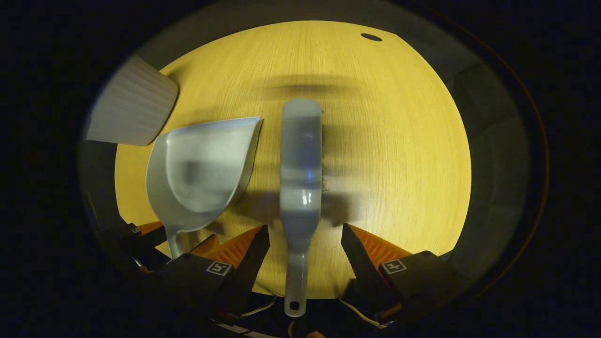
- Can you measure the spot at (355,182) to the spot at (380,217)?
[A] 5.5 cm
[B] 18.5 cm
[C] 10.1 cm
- A
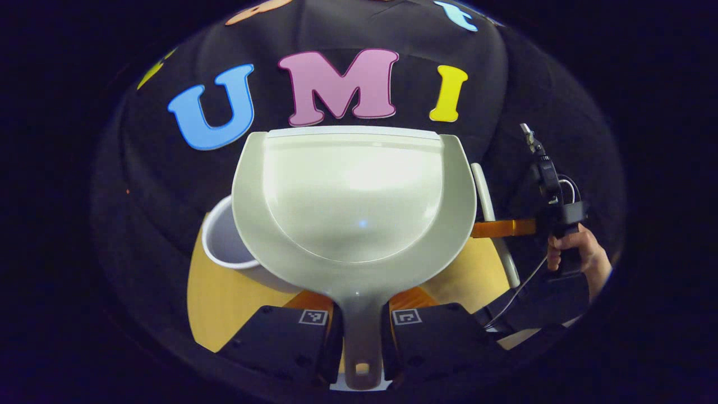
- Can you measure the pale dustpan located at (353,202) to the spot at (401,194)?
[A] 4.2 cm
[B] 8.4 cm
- A
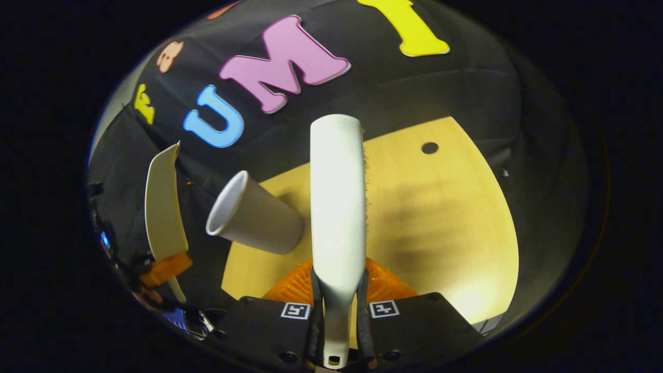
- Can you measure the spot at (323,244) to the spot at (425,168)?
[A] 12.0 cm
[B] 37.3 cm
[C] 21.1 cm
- B
